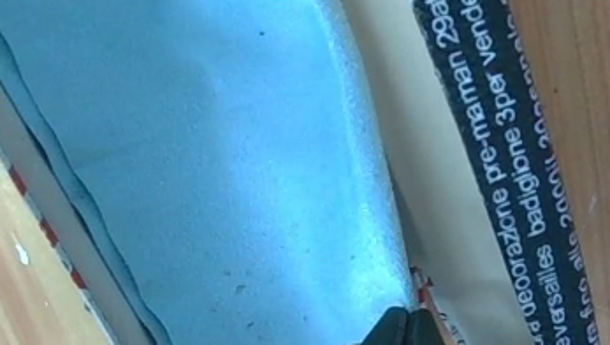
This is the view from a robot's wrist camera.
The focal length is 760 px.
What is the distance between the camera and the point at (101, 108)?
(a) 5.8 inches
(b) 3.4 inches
(a)
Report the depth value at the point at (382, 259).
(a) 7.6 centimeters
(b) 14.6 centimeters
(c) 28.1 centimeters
(b)
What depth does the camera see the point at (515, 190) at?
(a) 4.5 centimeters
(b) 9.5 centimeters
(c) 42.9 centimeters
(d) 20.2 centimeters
(b)
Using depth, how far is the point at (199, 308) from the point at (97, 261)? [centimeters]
2.2 centimeters
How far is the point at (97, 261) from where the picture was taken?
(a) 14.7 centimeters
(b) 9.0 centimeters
(a)
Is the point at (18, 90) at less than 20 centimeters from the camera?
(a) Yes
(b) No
(a)
